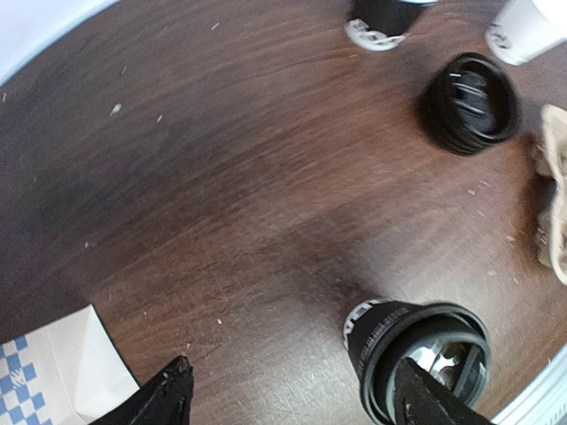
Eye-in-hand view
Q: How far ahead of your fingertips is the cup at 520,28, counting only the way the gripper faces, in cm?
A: Approx. 25.1cm.
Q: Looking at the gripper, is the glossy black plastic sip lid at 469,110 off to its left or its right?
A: The answer is right.
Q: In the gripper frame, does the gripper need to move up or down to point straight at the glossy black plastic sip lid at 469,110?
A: Move up.
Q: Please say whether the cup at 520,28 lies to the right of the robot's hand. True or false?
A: true
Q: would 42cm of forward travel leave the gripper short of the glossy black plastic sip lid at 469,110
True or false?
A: false
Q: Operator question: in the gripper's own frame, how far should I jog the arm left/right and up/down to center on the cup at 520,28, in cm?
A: Shift 27.5cm right and 20.3cm up.
